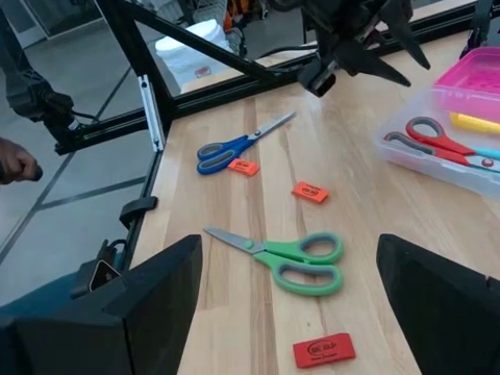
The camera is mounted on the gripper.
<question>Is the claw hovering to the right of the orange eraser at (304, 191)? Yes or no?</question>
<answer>No</answer>
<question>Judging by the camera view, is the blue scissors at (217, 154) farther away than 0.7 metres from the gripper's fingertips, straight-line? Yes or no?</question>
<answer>No</answer>
